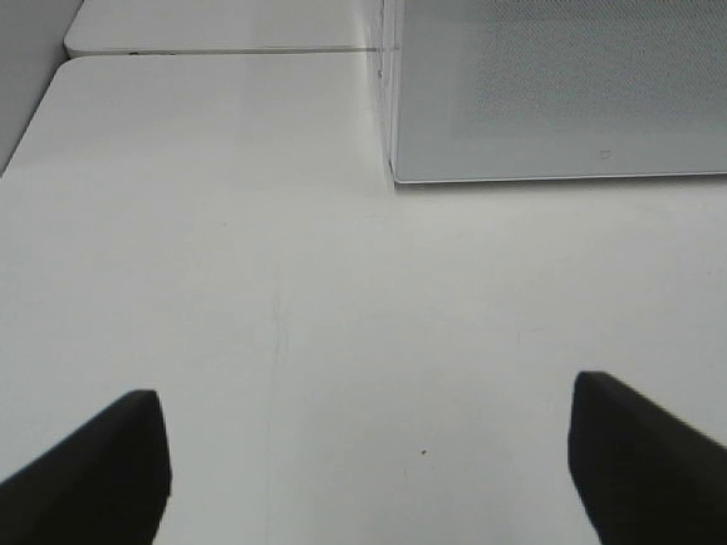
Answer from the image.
Looking through the wrist camera, the vertical separation between the gripper's forward line and the microwave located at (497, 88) is 36mm up.
The along-axis distance from the fingertips to the microwave works out to 389mm.
The TCP must translate sideways to align with the microwave, by 101mm to the right.
